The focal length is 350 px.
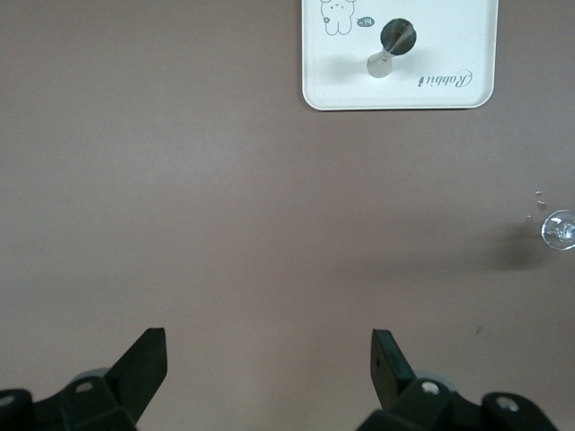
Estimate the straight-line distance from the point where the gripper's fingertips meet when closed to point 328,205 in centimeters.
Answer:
44.8

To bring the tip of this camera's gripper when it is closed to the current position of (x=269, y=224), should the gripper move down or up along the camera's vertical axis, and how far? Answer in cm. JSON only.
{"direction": "up", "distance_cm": 5.3}

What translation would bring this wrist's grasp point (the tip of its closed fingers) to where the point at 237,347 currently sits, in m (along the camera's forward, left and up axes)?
(0.468, 0.086, -0.170)

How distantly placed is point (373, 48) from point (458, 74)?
0.146 metres

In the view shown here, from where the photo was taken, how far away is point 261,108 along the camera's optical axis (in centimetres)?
58.2

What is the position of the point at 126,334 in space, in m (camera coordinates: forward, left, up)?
(0.636, 0.302, -0.212)

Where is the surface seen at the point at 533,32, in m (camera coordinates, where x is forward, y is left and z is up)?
(0.554, -0.389, 0.299)

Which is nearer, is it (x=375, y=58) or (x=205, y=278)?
(x=375, y=58)

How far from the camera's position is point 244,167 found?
1.949 feet

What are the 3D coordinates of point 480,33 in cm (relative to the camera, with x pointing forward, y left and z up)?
(55.5, -30.6, 29.9)

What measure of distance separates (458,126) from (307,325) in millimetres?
428

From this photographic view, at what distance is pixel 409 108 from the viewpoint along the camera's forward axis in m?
0.573

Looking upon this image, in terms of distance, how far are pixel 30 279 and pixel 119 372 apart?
26.13 inches

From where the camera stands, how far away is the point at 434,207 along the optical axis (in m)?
0.591

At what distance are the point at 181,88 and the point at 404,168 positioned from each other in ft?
1.309

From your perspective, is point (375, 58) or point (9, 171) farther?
point (9, 171)

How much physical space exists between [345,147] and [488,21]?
0.301 m

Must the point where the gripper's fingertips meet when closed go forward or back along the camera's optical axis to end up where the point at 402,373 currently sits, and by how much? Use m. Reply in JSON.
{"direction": "back", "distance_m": 0.049}

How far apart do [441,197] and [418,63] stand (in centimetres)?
22.5

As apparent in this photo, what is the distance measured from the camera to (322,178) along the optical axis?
592 millimetres

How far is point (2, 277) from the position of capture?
630mm

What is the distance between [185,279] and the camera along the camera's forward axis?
62.0 centimetres

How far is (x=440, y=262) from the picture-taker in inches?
23.69

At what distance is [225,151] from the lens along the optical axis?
59.1 centimetres
